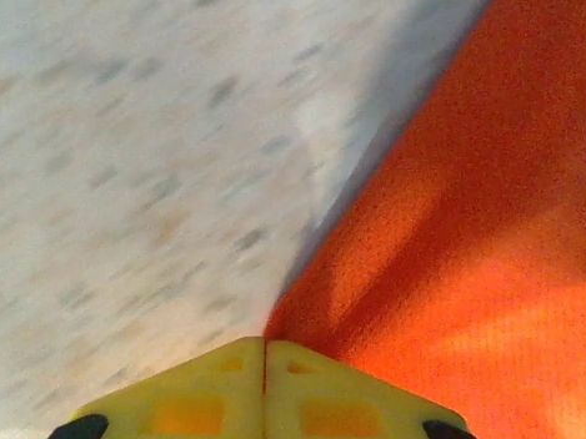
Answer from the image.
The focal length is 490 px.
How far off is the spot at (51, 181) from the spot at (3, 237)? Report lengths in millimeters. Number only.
12

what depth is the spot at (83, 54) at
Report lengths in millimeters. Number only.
67

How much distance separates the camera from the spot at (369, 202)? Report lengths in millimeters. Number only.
88

